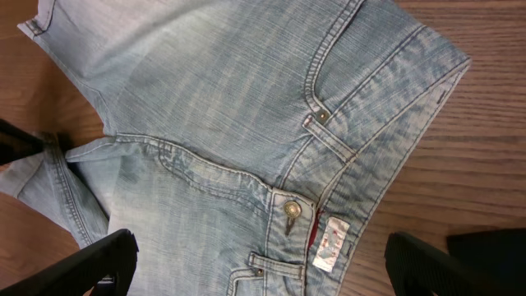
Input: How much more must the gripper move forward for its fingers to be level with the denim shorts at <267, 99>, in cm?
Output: 19
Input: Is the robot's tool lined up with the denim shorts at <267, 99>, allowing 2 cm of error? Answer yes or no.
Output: Yes
